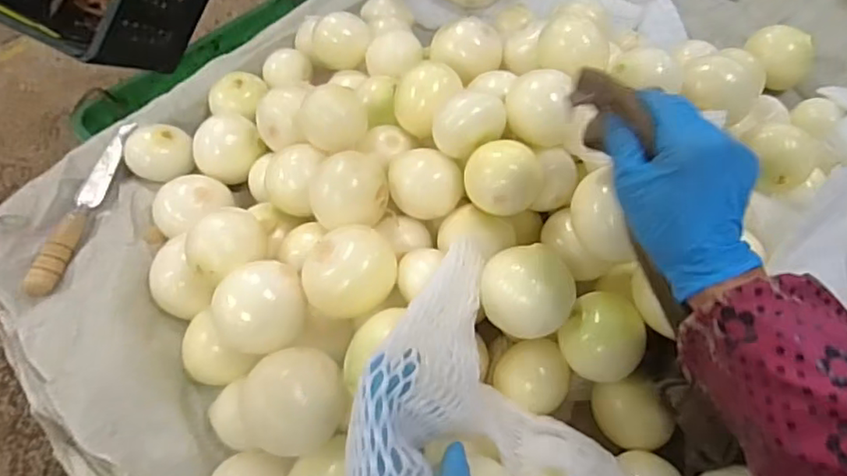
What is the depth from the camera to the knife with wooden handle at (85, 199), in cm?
62.5
